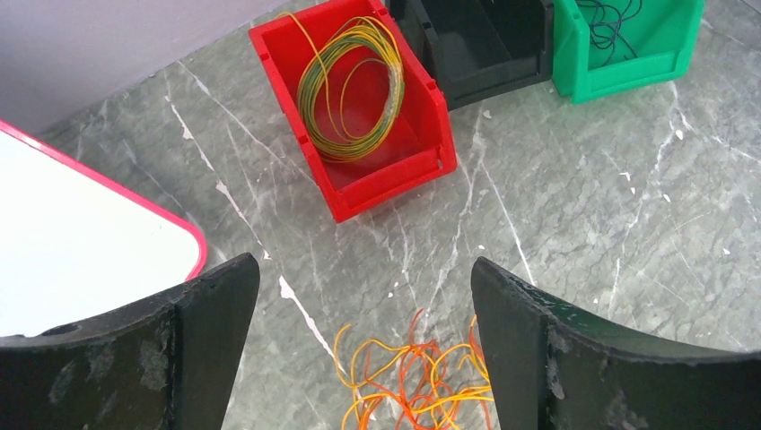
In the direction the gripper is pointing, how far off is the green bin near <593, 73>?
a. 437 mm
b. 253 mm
b. 253 mm
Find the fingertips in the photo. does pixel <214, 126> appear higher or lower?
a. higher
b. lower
a. higher
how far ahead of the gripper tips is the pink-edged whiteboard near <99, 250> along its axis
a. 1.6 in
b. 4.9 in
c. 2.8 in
c. 2.8 in
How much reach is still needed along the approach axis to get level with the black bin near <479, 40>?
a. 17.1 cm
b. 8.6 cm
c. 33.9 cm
c. 33.9 cm
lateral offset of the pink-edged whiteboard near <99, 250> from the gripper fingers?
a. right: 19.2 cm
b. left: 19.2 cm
b. left: 19.2 cm
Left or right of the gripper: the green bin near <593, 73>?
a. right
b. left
a. right
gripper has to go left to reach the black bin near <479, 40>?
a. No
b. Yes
a. No
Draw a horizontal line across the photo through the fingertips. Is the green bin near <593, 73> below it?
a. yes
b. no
b. no
